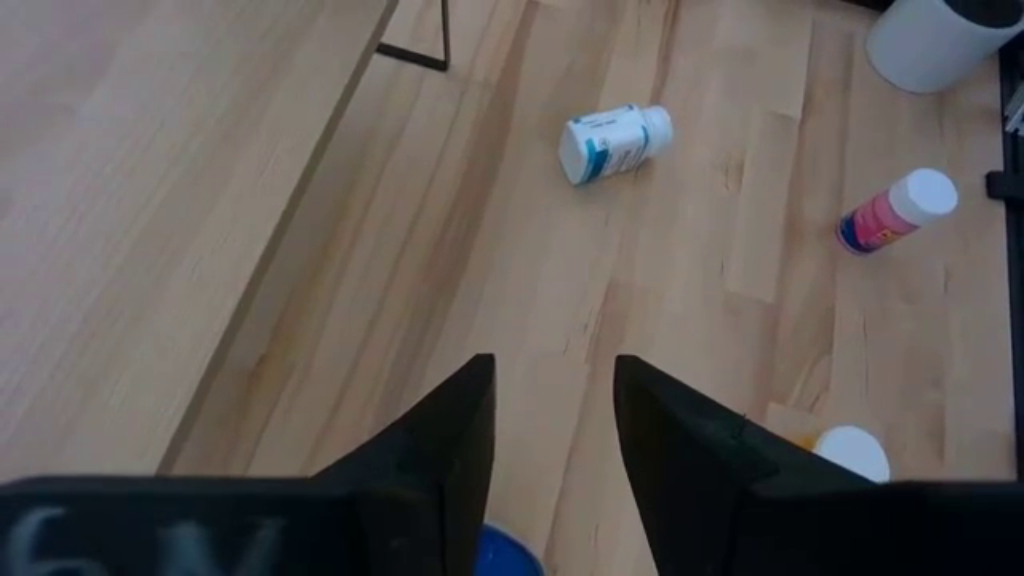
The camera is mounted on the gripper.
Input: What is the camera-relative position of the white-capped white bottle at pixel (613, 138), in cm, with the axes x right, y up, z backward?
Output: (7.4, 11.8, -39.2)
